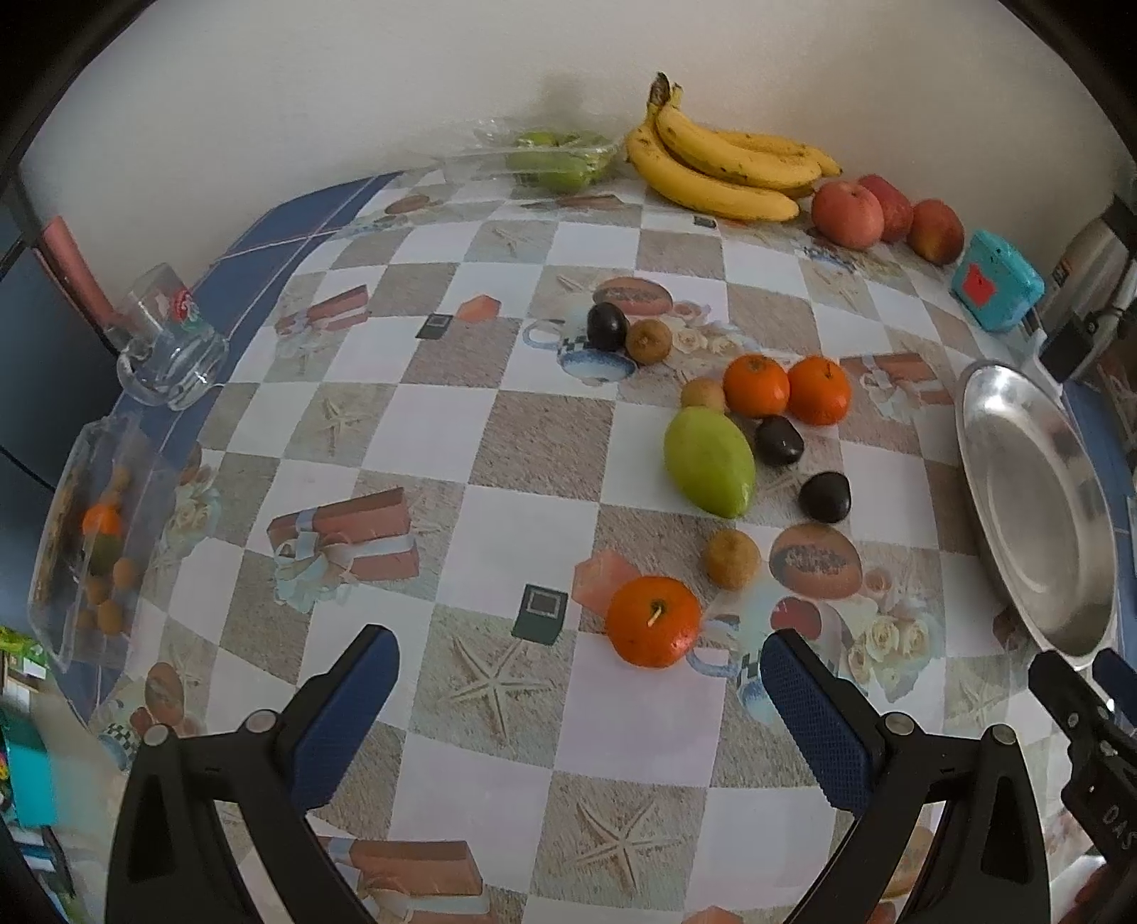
Is the green fruit near (708, 460) too wide relative to a 70 mm gripper opening? Return a boolean. Answer: false
If the robot picked up the green fruit near (708, 460), which way would it have to carry it in the image to reach the round orange fruit near (653, 614), down or up? Answer: down
Would a 20 mm gap between the fingers be wide enough for the round orange fruit near (653, 614)? Return a boolean. Answer: false
